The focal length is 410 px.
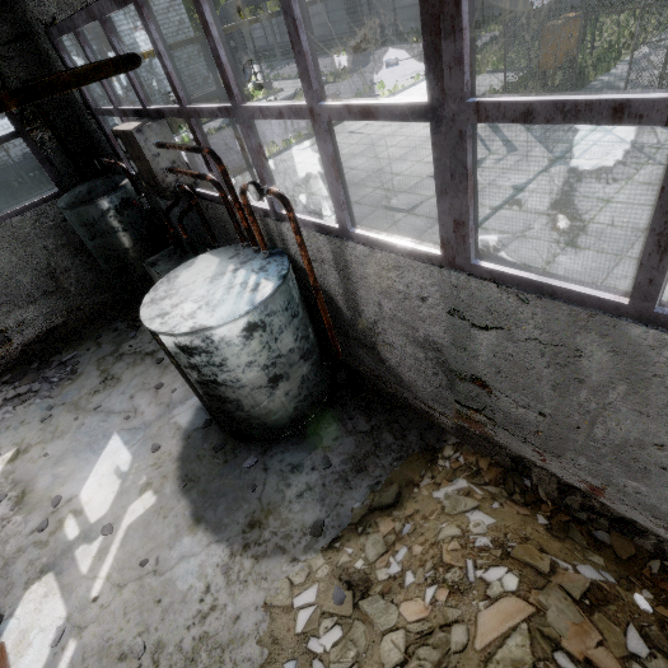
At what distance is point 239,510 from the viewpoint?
521 cm

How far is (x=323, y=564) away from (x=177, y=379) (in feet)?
14.8

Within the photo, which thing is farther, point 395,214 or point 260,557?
point 395,214

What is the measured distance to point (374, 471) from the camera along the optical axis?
5.13 metres

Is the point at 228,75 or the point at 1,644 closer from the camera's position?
the point at 228,75

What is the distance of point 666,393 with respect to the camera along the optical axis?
2658 mm

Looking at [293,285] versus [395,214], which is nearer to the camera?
[293,285]

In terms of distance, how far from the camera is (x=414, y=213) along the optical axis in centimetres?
1048

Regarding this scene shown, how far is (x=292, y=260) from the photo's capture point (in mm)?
5588

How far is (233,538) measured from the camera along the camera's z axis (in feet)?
16.2

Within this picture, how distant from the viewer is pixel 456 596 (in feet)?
10.8

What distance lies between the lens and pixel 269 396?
543cm

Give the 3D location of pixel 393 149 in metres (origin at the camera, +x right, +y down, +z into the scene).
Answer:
(2.16, -6.52, 14.55)

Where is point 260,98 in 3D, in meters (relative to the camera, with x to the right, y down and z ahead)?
(-4.95, -16.00, 28.56)

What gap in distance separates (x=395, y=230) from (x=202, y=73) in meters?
29.9

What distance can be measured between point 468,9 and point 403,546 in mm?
4525

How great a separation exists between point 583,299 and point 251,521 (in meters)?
4.42

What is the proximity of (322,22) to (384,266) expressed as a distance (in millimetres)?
49959

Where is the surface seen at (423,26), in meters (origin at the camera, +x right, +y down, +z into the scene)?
(0.55, -1.87, 2.52)

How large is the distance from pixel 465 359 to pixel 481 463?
158cm

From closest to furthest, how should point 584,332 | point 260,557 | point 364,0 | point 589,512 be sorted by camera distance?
point 584,332
point 589,512
point 260,557
point 364,0

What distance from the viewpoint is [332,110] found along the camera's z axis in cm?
348

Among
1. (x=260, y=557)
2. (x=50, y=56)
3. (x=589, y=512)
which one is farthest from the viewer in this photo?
(x=50, y=56)
